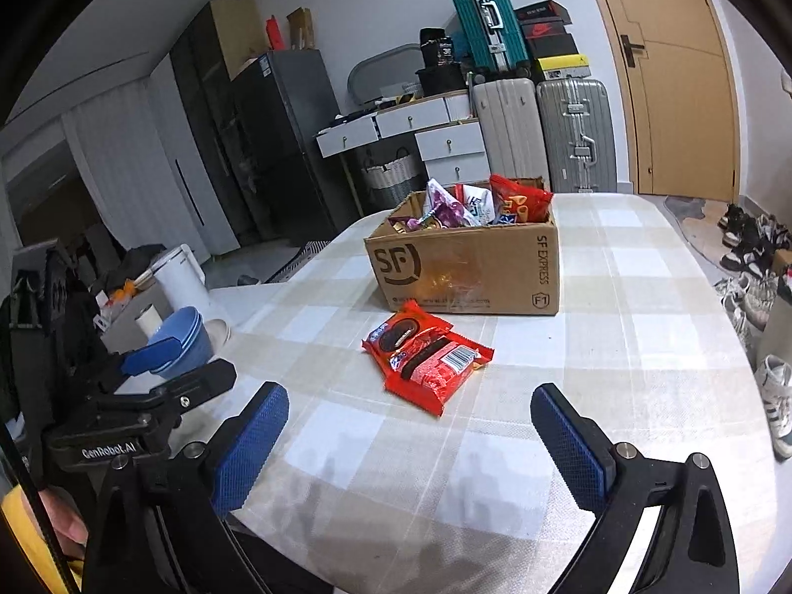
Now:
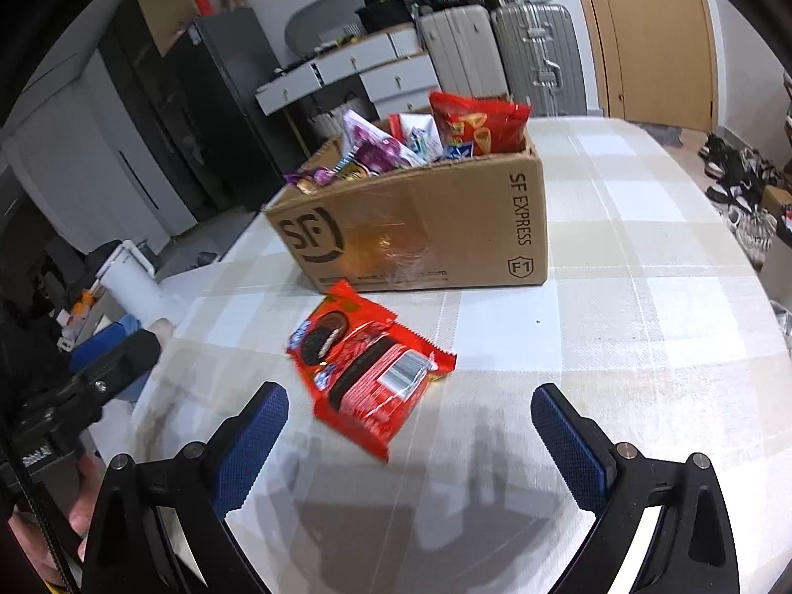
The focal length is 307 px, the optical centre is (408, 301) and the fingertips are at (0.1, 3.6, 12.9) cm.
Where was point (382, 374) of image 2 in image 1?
[443, 356]
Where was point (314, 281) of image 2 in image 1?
[387, 300]
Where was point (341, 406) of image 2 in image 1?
[412, 375]
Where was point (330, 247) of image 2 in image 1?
[409, 274]
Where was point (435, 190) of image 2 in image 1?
[489, 242]
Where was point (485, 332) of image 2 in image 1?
[513, 342]
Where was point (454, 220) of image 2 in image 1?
[499, 263]
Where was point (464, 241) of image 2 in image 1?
[504, 279]
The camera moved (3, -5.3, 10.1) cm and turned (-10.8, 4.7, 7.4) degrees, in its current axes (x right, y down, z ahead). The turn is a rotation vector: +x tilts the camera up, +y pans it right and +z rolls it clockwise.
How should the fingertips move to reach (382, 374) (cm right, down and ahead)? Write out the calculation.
In image 1: (443, 356)
Lens distortion: small
With the camera's turn undone = (443, 356) rotated by (10.8, -4.7, -7.4) degrees = (420, 294)
Parallax in y = 294 - 374 = -80 px
Pixels from centre = 294 - 301 = -7 px
Depth = (focal length * move down - pixels from centre * move ahead) / parallax = (307 * (-5.3) - (-7) * 10.1) / (-80) = (-1627.1 - (-70.7)) / (-80) = -1556.4 / (-80) = 19.5 cm
Right of the camera ~ -1.7 cm
Down from the camera ~ 4.8 cm
From the fingertips = (right, down, depth) - fingertips = (-1.7, 4.8, 19.5) - (0.1, 3.6, 12.9) = (-1.8, 1.2, 6.6) cm
If I closed now, would that point be between the fingertips? no
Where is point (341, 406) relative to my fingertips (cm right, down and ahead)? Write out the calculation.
In image 1: (412, 375)
Lens distortion: small
With the camera's turn undone = (412, 375) rotated by (10.8, -4.7, -7.4) degrees = (393, 316)
Parallax in y = 316 - 406 = -90 px
Pixels from centre = 316 - 301 = 15 px
Depth = (focal length * move down - pixels from centre * move ahead) / parallax = (307 * (-5.3) - 15 * 10.1) / (-90) = (-1627.1 - 151.5) / (-90) = -1778.6 / (-90) = 19.8 cm
Right of the camera ~ -4.6 cm
Down from the camera ~ 7.2 cm
From the fingertips = (right, down, depth) - fingertips = (-4.6, 7.2, 19.8) - (0.1, 3.6, 12.9) = (-4.7, 3.6, 6.9) cm
If I closed now, would that point be between the fingertips? no
